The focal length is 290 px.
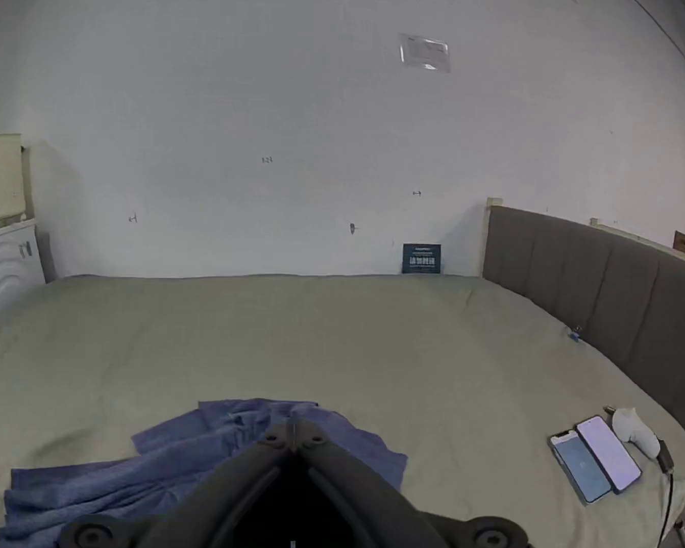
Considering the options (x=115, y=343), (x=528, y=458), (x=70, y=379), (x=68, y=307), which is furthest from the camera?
(x=68, y=307)

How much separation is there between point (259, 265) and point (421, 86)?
1033mm

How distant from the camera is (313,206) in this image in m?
1.145

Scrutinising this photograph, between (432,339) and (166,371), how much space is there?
0.589 meters

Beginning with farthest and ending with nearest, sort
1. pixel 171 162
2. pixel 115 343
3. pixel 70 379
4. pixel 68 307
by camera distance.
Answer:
pixel 171 162
pixel 68 307
pixel 115 343
pixel 70 379

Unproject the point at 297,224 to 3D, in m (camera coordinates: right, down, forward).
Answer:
(-0.177, -0.203, 1.156)

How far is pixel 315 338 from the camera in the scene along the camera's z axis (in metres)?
0.652

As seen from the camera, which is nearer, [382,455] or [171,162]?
[382,455]

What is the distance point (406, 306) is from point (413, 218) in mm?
497

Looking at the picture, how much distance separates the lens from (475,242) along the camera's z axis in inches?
49.74

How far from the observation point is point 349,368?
1.787 feet

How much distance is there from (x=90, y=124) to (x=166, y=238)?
71.7 centimetres

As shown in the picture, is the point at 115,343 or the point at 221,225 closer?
the point at 115,343

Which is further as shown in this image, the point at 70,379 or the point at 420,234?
the point at 420,234

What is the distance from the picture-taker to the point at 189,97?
942 mm

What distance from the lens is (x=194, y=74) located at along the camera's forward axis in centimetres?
91.2

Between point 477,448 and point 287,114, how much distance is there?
118.2 centimetres

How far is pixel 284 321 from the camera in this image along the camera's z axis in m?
0.730

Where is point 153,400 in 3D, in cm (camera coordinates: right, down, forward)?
(-31.9, 21.7, 39.4)

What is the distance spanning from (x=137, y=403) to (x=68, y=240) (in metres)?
1.292

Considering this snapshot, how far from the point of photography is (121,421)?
33.0 centimetres

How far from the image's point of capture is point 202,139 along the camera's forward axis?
1.004 metres

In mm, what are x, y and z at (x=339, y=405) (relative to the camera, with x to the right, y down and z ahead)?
(-1, 214, 443)
